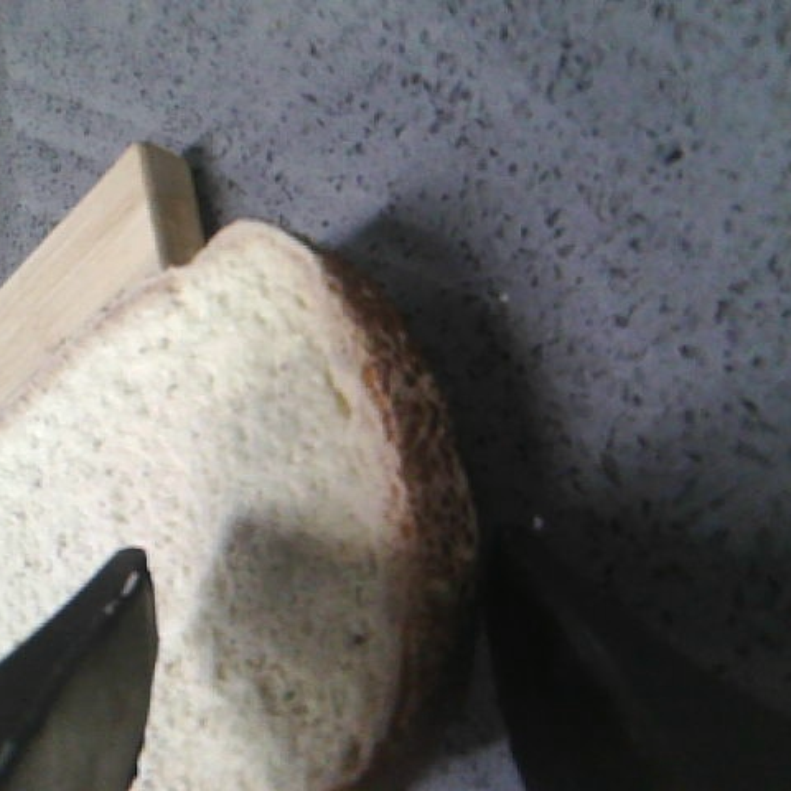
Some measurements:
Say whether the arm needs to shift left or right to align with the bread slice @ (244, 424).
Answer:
The side of the gripper that the bread slice @ (244, 424) is on is the left.
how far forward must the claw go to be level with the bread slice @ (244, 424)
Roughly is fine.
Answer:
Only counting the approach direction, the bread slice @ (244, 424) is forward of the fingertip plane by 2 centimeters.
